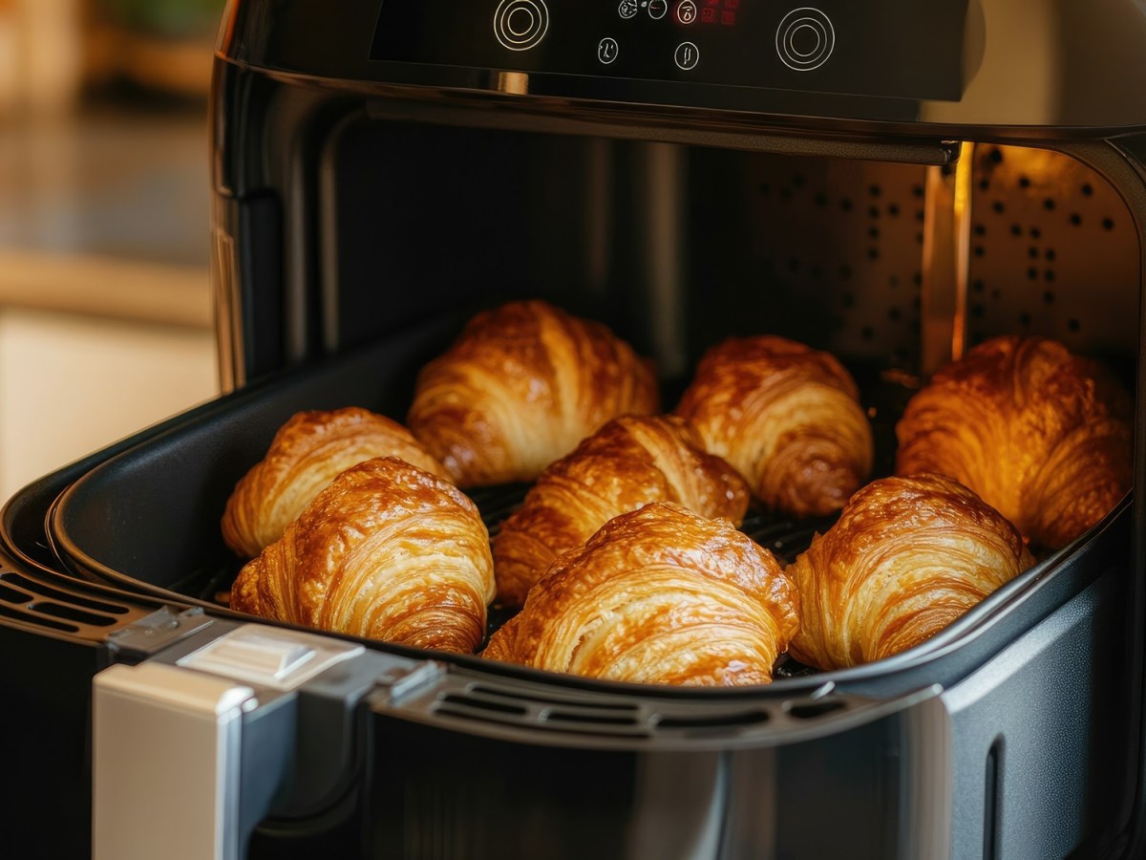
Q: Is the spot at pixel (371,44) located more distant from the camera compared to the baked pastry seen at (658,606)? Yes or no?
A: Yes
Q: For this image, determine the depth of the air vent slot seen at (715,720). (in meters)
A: 0.586 meters
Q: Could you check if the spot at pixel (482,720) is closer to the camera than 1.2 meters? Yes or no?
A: Yes
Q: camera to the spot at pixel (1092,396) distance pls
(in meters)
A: 0.854 meters
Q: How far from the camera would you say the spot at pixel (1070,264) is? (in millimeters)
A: 918 millimeters
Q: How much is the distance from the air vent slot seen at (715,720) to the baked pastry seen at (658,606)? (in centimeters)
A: 9.6 centimeters
